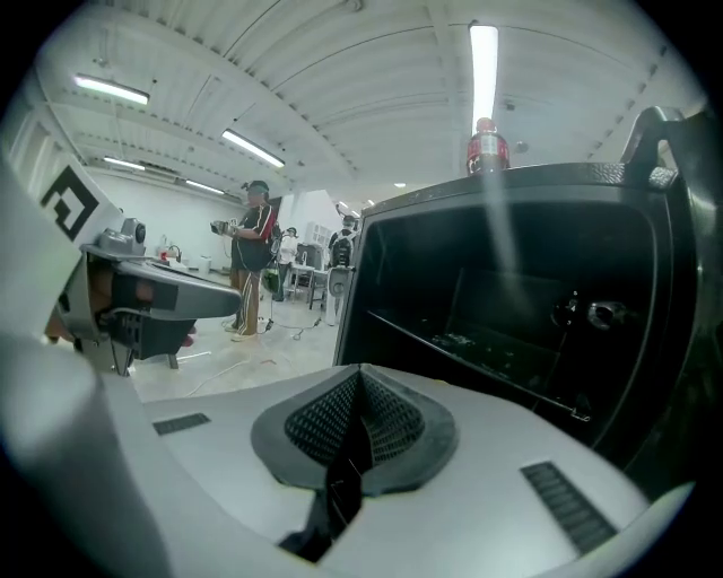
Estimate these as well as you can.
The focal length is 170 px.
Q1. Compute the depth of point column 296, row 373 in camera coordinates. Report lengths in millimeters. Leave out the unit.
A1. 1341

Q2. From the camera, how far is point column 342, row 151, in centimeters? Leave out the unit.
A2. 254.0

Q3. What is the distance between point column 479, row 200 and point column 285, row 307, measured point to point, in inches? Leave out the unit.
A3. 131.3

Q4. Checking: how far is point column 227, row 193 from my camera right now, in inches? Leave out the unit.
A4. 169.7

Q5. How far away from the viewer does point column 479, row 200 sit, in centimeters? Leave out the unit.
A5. 12.1

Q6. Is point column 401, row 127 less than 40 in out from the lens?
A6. no

